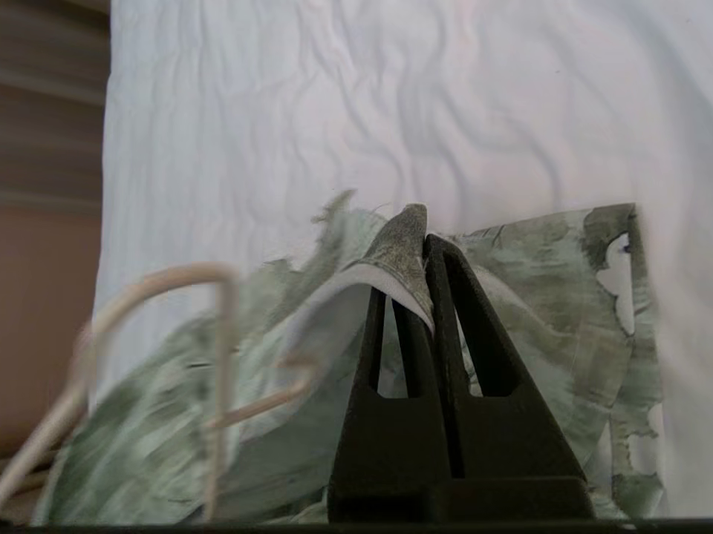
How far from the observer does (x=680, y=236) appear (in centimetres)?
22.4

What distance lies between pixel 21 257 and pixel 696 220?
4.561 feet

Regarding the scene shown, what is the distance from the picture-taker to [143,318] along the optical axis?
66.1 centimetres

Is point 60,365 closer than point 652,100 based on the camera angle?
No

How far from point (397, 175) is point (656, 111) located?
173 mm

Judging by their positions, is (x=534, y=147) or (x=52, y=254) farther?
(x=52, y=254)

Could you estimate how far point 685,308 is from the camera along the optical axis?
0.726 feet

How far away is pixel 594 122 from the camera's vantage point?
0.26m

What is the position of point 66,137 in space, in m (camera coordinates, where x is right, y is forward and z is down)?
(-0.703, 1.198, -0.315)

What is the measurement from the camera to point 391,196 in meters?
0.36

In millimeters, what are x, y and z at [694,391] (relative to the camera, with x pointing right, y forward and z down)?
(161, 217, 60)

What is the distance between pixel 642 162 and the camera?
0.24 m

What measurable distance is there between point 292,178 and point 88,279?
1.08 metres

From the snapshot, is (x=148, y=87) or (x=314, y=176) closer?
(x=314, y=176)

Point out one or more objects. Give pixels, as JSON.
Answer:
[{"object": "shirt", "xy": [403, 253]}]

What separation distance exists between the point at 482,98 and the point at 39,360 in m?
1.36

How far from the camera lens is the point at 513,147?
289mm

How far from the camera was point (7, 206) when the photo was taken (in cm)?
116.8
